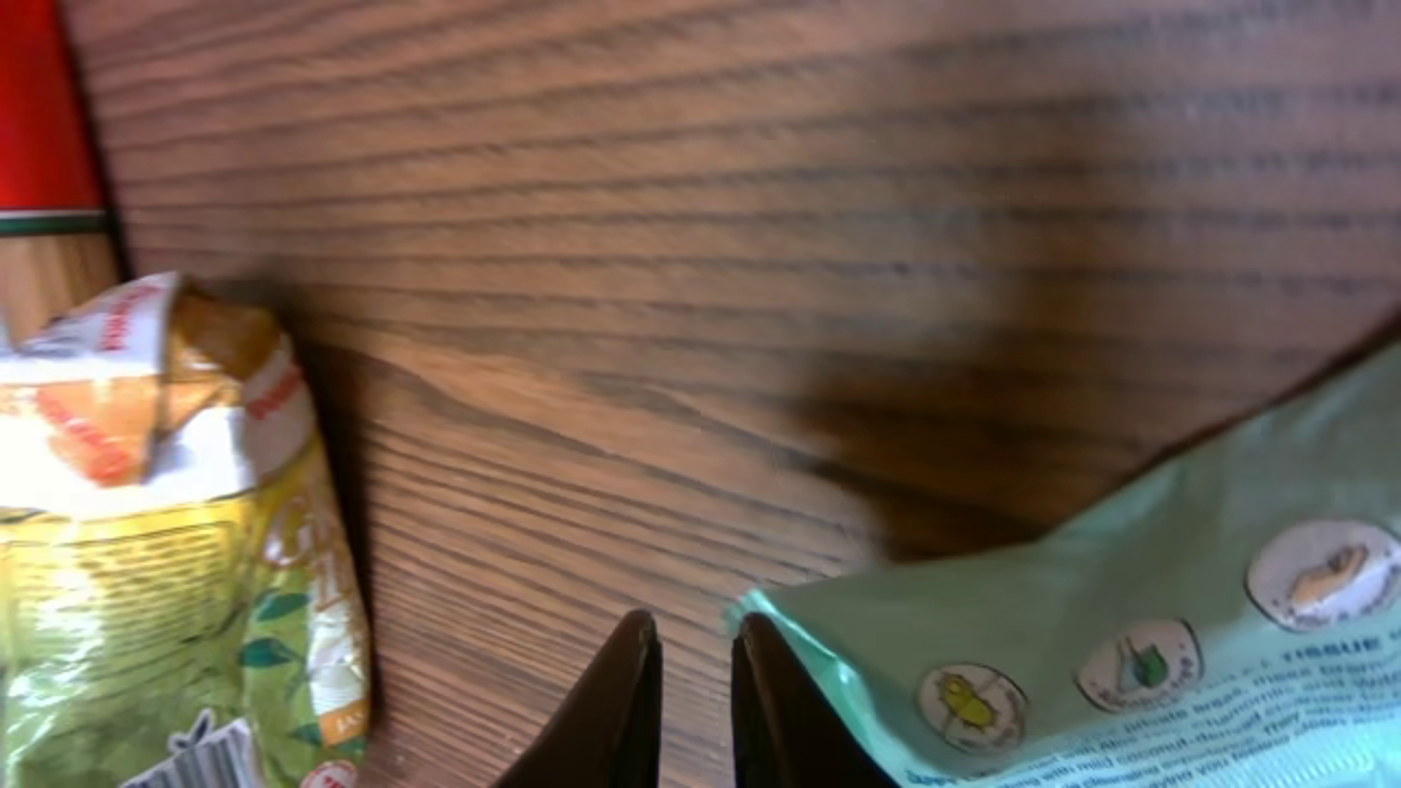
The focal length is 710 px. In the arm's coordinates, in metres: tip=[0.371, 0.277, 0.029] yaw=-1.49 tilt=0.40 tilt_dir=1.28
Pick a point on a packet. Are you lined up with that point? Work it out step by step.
Packet: at (187, 638)
Spot straight below the gripper: (768, 535)
Gap right in the picture ~ -0.104 m
Gap up in the picture ~ -0.026 m
Picture right, in the arm's axes = (cos(yaw), sin(yaw)) = (cos(-1.49), sin(-1.49)) = (0.081, -0.997)
Picture up, in the arm's axes = (-sin(yaw), cos(yaw)) = (0.997, 0.081)
Move = gap right * picture right + gap up * picture up = -0.104 * (0.081, -0.997) + (-0.026) * (0.997, 0.081) = (-0.034, 0.102) m
New position = tip + move = (0.371, 0.277) + (-0.034, 0.102) = (0.337, 0.379) m
Length of the move = sqrt((-0.034)**2 + 0.102**2) = 0.108 m
Lined up (within 0.02 m)? 0.108 >= 0.02, so no
